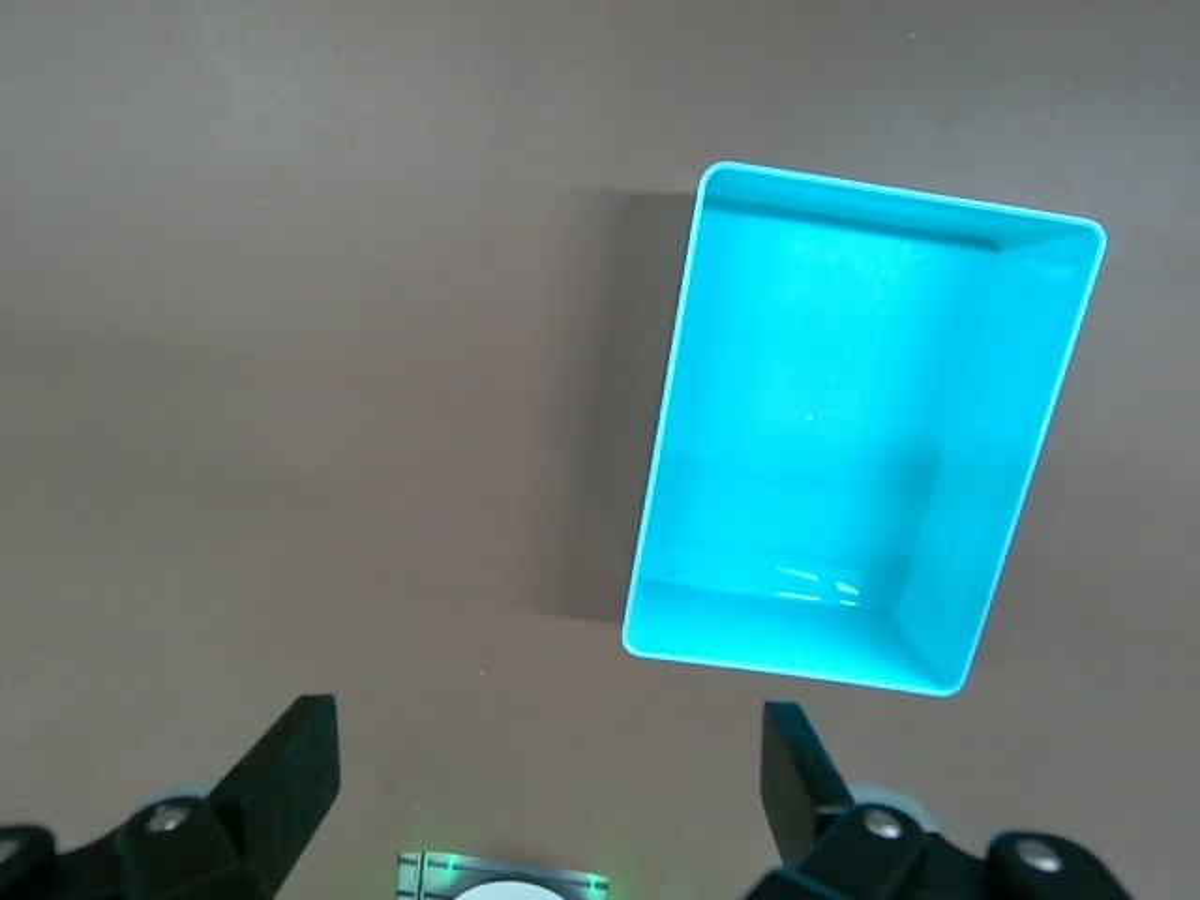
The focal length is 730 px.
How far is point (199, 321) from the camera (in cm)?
54.0
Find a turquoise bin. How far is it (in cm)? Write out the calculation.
Pixel: (872, 345)
Edge pixels: (663, 403), (1034, 467)
Size in the image = √((1034 − 663)² + (467 − 403)²) = 376 px
Real size ≈ 25.1 cm
Distance = focal length × real size ÷ size in the image = 730 × 25.1 ÷ 376 = 48.7 cm
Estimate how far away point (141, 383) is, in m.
0.553
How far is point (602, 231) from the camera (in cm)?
52.0
